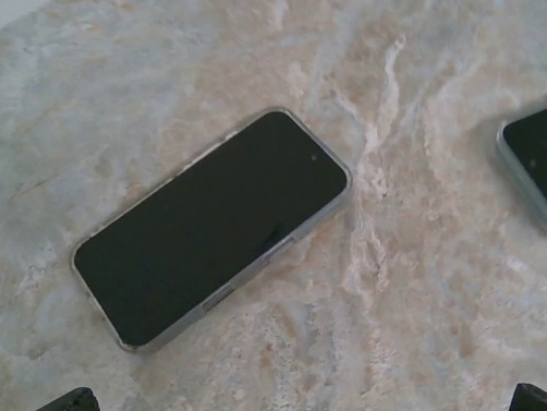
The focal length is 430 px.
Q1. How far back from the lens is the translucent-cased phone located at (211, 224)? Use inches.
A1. Estimated at 9.0 in.

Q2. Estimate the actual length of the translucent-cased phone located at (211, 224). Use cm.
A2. It measures roughly 14.9 cm.

